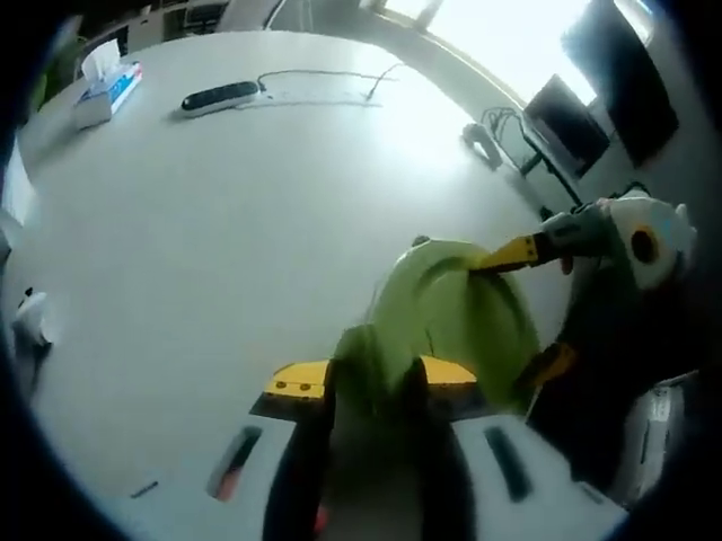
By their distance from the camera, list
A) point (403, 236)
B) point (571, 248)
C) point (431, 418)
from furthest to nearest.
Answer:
point (403, 236) → point (571, 248) → point (431, 418)

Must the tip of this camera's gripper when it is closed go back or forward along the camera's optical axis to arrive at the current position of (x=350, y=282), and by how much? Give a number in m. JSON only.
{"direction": "forward", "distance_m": 0.086}

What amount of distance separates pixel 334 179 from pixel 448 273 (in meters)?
0.166

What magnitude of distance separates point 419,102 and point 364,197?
1.451 ft

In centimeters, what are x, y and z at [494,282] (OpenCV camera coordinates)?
(10.9, 1.9, 18.3)

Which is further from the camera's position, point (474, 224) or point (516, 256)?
point (474, 224)

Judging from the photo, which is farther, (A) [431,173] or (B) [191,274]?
(A) [431,173]

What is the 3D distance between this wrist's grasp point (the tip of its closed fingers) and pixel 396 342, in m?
0.019

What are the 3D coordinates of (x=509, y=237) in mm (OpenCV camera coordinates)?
(256, -42, 376)

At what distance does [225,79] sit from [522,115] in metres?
0.864

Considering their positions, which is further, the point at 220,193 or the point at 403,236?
the point at 403,236

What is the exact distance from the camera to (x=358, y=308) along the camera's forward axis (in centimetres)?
20.1

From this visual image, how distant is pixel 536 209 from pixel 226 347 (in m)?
0.723

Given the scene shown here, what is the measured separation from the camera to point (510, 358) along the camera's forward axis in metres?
0.158

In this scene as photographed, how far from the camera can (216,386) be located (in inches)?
5.00

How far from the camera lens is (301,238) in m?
0.209

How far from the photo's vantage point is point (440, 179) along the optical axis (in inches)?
13.91

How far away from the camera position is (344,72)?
0.437 meters

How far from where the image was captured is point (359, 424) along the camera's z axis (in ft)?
0.500

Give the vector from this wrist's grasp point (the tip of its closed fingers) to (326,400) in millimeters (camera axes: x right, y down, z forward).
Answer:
(-13, 3, -46)

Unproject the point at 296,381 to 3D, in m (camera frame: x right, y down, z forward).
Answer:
(-0.029, 0.050, 0.086)

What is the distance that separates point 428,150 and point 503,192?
0.708 ft

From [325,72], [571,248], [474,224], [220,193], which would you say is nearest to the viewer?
[571,248]

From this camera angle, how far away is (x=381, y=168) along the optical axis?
0.302 meters

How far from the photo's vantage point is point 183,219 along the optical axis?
0.543ft

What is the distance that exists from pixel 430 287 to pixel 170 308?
193 mm

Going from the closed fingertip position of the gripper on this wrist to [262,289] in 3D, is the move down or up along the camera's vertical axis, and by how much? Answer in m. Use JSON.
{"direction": "up", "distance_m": 0.028}
